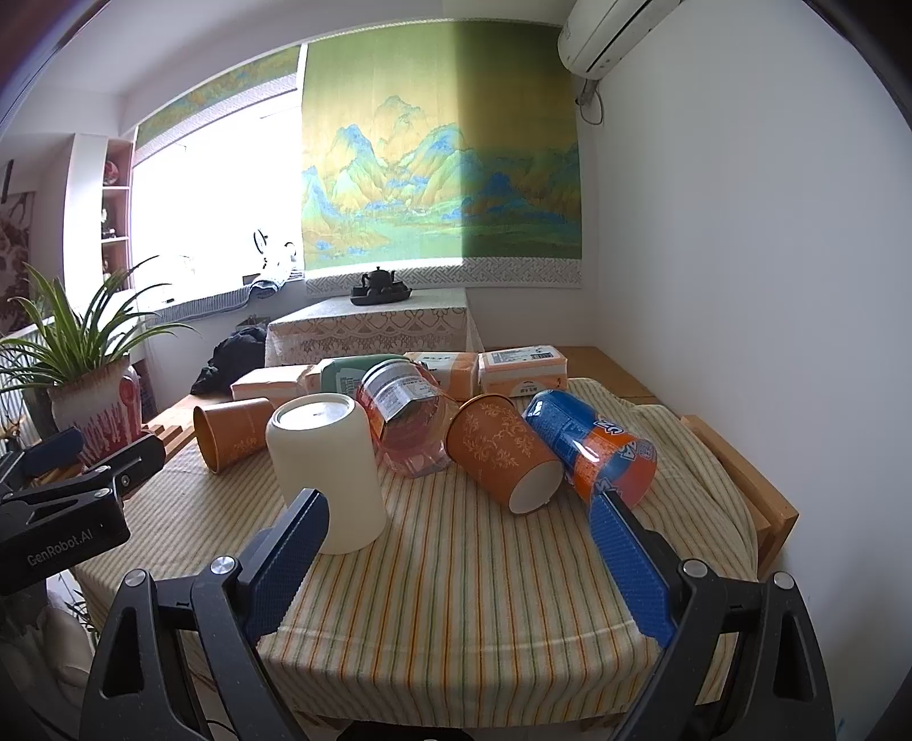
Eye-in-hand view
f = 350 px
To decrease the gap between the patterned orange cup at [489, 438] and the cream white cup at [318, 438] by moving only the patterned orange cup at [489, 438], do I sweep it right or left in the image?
left
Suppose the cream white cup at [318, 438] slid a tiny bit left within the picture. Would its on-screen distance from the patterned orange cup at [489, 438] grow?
yes
